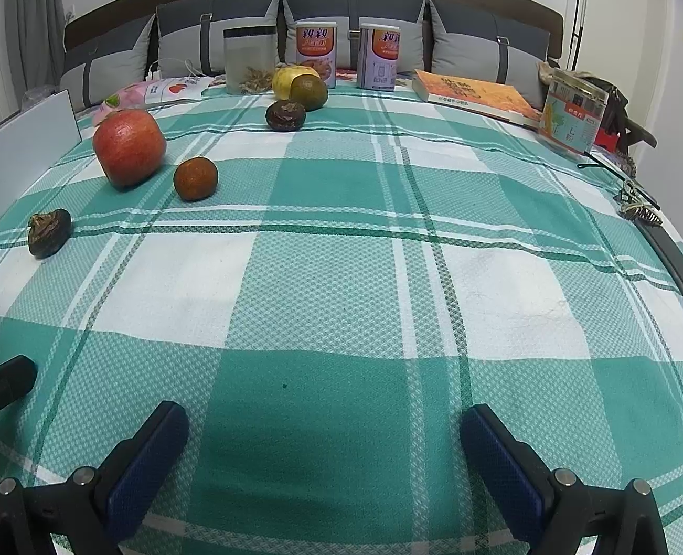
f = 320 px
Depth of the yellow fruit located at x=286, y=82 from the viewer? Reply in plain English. Depth: 35.8 centimetres.
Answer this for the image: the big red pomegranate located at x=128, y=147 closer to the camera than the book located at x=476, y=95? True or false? True
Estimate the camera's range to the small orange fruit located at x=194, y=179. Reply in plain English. Estimated at 18.9 centimetres.
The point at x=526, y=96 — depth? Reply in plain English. Estimated at 104.5 centimetres.
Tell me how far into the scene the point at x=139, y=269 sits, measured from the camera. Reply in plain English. The depth is 15.2 centimetres.
